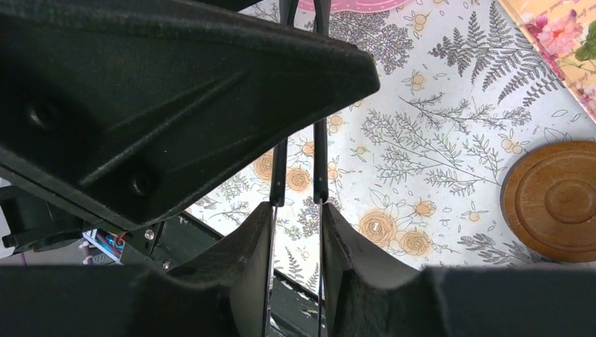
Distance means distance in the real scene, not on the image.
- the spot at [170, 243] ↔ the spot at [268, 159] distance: 19.4 cm
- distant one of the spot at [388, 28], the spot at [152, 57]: The spot at [388, 28]
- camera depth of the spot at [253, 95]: 8.4 cm
